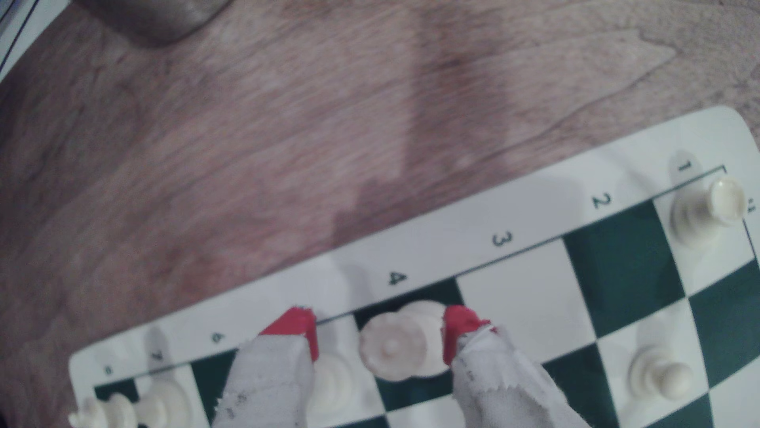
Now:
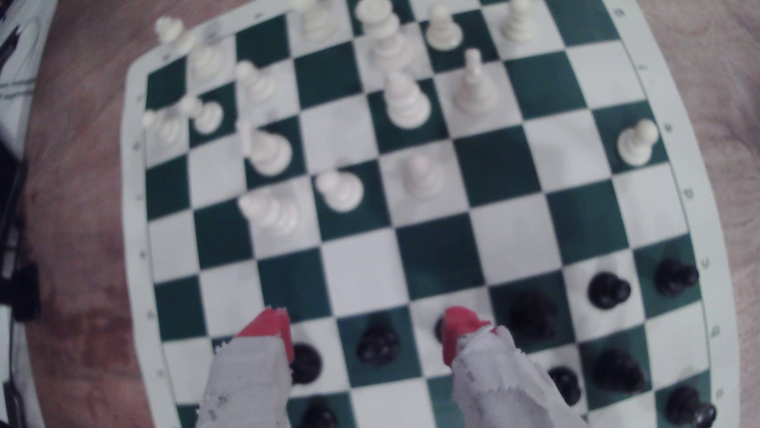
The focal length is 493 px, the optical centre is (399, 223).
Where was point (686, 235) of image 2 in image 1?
out of view
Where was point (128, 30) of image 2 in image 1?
[50, 294]
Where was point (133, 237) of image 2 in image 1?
out of view
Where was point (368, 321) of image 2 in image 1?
out of view
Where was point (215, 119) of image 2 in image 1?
out of view
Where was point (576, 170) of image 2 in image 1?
out of view
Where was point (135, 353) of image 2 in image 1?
out of view
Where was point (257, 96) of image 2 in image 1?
out of view
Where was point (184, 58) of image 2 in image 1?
[131, 386]
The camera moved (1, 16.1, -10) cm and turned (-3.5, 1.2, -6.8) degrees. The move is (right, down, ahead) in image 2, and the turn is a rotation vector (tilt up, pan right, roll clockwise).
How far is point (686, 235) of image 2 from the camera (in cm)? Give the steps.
Match in image 1: out of view, so can't triangulate
Depth by eye ≈ 20.8 cm
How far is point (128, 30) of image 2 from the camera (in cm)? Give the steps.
Match in image 1: (50, 294)
Lens distortion: too large to triangulate
Depth by eye ≈ 30.6 cm
